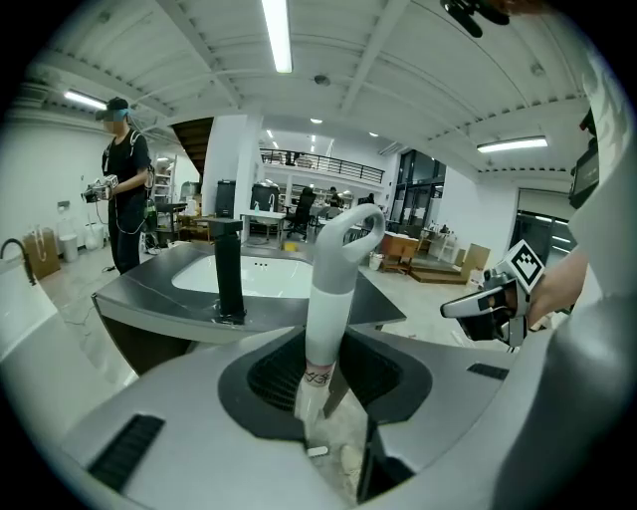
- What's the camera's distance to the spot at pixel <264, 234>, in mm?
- 2962 mm
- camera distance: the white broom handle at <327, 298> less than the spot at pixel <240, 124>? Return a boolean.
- True
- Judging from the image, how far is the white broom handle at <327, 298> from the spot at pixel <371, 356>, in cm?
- 4.0 cm
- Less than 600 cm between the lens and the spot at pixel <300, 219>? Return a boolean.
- True
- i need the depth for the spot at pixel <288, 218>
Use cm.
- 294.8 cm
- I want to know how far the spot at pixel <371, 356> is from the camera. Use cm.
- 7.0 cm
